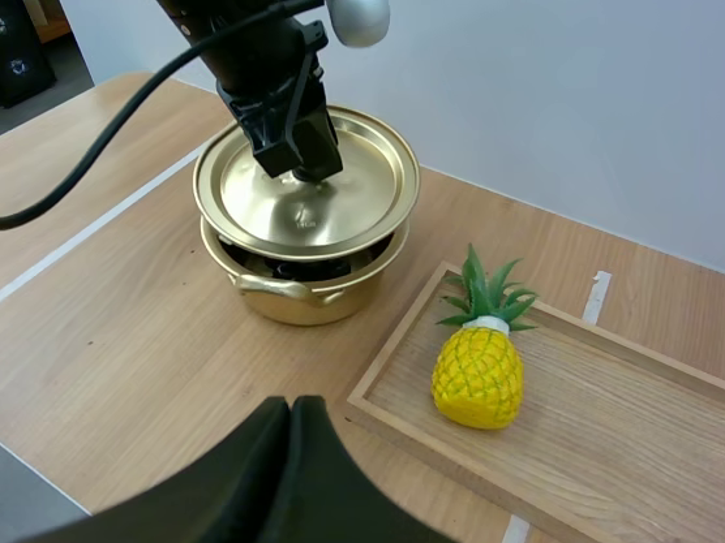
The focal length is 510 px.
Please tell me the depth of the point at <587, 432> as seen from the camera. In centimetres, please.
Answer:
35.1 centimetres
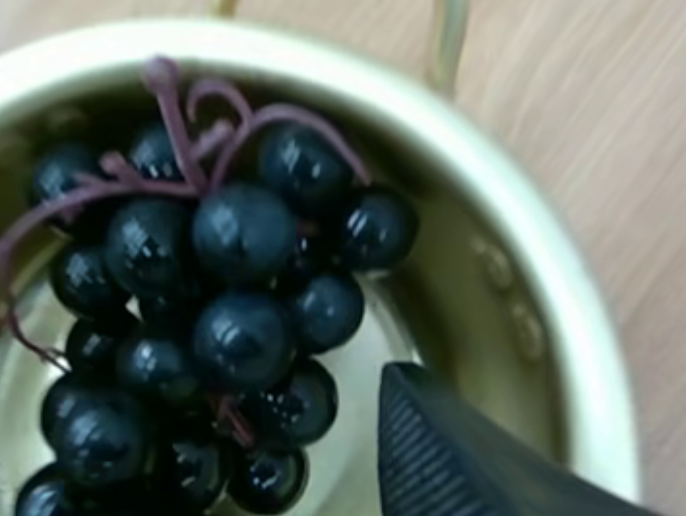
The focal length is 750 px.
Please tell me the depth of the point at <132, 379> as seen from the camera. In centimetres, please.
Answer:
15.1 centimetres
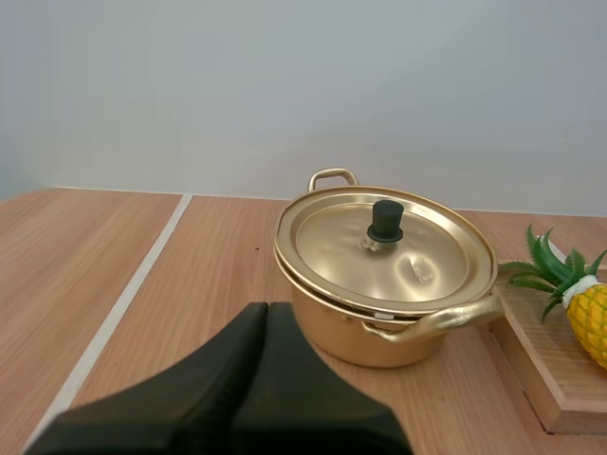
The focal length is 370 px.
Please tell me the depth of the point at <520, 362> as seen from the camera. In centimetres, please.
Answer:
26.7 centimetres
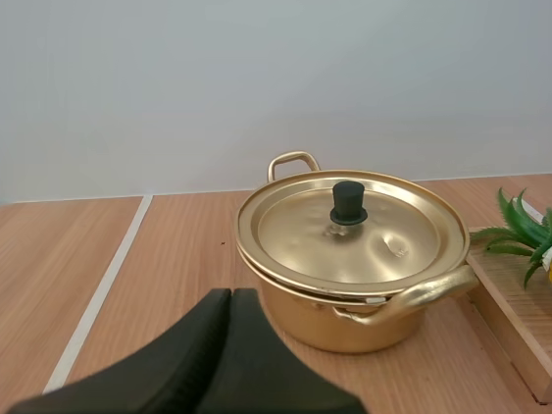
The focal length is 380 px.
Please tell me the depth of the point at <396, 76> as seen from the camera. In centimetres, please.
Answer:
43.1 centimetres
